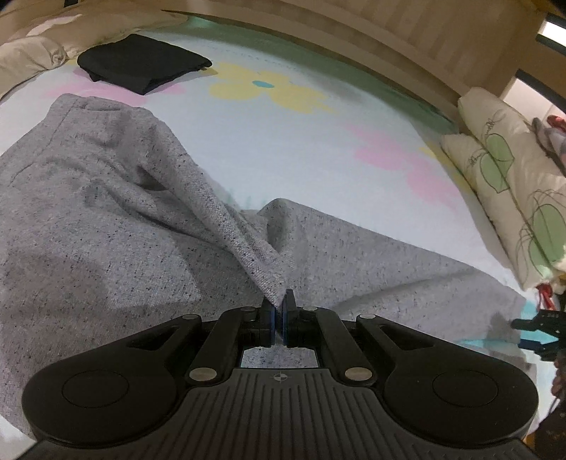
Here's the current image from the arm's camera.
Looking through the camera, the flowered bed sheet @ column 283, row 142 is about 37.9 cm away.
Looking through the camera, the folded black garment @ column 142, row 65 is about 35.4 cm away.
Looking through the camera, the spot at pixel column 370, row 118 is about 62.6 cm away.
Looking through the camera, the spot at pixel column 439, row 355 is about 6.2 cm away.
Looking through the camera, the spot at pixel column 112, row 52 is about 34.6 cm away.
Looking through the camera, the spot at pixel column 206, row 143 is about 31.4 cm away.
